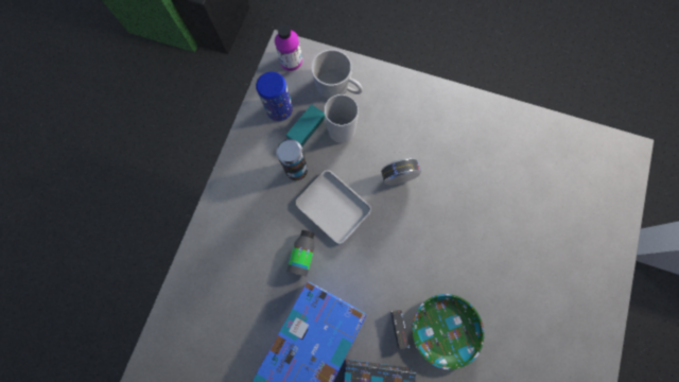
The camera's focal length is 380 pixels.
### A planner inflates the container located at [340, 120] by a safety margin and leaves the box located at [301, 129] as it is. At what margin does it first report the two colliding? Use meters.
0.017

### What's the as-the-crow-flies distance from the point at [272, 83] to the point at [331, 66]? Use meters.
0.195

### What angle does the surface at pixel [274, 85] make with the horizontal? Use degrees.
0

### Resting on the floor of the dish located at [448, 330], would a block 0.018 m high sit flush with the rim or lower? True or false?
True

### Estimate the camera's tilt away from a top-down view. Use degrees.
14

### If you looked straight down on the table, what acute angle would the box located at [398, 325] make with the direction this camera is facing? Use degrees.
7

